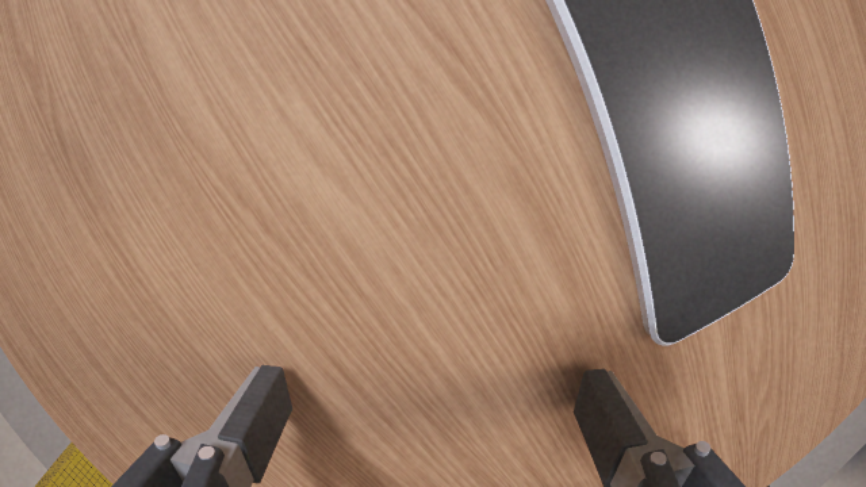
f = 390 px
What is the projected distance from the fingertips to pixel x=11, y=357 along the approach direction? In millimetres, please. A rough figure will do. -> 5 mm
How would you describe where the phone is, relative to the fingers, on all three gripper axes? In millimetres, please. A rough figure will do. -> right: 70 mm, up: 82 mm, back: 5 mm
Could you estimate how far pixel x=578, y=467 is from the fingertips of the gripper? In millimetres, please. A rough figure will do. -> 80 mm
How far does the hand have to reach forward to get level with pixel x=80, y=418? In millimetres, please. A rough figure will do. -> 5 mm
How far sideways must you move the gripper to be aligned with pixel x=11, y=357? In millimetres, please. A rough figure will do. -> left: 275 mm
